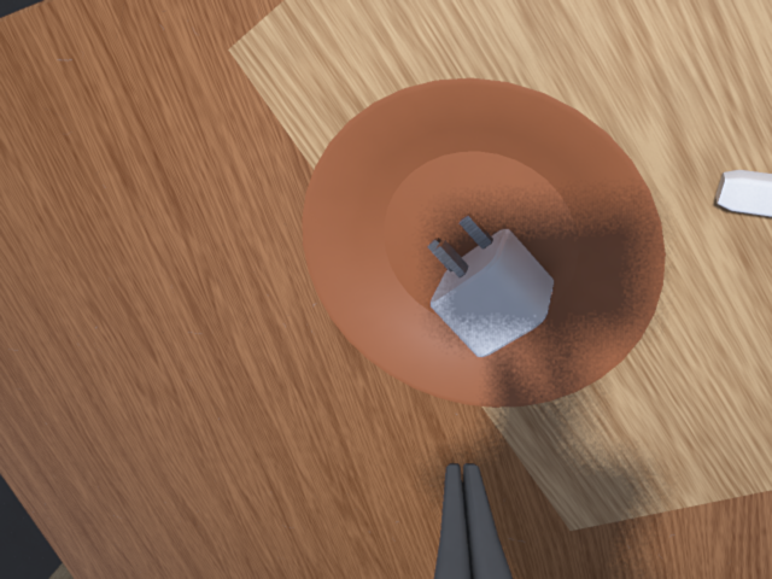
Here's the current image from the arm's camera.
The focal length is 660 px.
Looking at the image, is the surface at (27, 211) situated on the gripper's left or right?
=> Left.
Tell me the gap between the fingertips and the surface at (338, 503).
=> 0.404 metres.
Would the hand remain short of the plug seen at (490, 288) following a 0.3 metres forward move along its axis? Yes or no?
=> No.
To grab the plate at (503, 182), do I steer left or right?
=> Right.
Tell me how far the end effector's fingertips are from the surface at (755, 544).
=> 0.363 metres.
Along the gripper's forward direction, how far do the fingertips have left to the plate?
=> 0.222 metres.
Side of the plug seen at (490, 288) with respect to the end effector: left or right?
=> Right.
